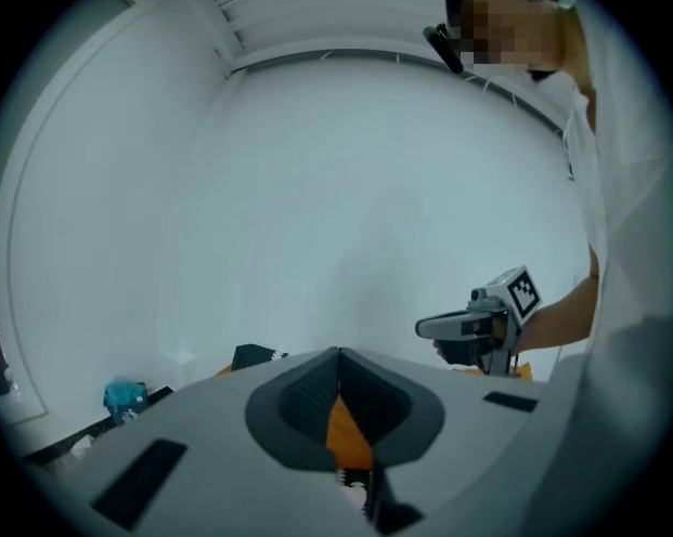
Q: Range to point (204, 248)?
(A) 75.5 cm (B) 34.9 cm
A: (A) 75.5 cm
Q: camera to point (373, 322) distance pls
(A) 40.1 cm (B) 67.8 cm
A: (B) 67.8 cm
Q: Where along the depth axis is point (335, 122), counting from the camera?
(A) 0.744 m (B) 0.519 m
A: (A) 0.744 m
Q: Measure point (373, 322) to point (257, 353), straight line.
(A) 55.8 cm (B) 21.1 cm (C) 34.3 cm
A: (A) 55.8 cm
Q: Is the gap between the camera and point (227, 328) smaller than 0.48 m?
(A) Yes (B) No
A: (B) No
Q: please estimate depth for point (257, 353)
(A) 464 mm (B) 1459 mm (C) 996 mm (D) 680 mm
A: (D) 680 mm
